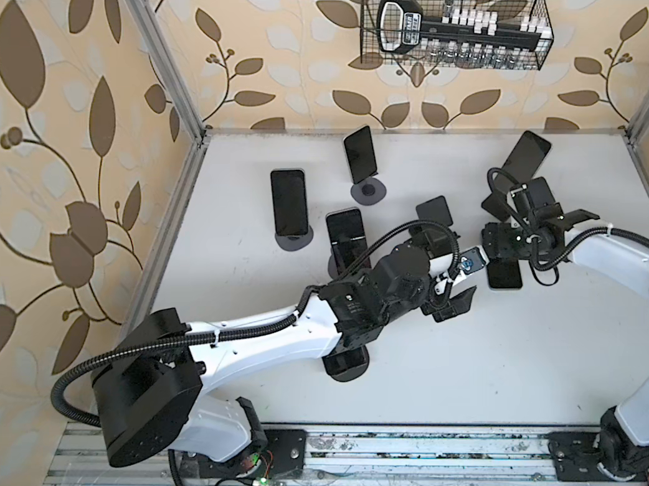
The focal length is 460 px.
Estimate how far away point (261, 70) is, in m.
1.12
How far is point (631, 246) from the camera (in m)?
0.57
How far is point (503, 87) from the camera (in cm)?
116.5
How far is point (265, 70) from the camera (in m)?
1.12
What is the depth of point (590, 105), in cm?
119.3
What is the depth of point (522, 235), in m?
0.80
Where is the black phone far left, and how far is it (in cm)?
(289, 195), 95.3 cm
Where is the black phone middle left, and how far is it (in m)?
(347, 233), 0.889 m
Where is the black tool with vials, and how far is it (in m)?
(402, 24), 0.857 m
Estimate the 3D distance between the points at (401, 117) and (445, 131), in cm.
13.4
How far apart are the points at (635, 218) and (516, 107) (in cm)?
39.3
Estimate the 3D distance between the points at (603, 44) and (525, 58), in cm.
31.0
